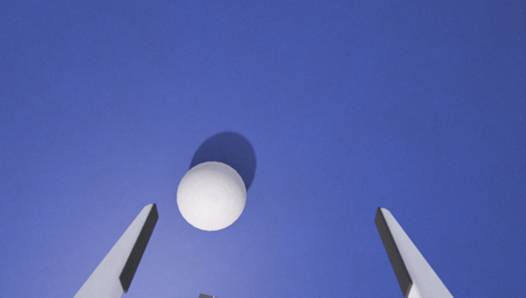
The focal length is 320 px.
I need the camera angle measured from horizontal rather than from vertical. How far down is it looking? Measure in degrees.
83°
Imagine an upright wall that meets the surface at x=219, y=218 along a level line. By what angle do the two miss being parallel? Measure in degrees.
55°
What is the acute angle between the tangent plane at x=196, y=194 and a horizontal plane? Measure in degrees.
24°
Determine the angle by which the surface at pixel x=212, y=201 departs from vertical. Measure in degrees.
87°
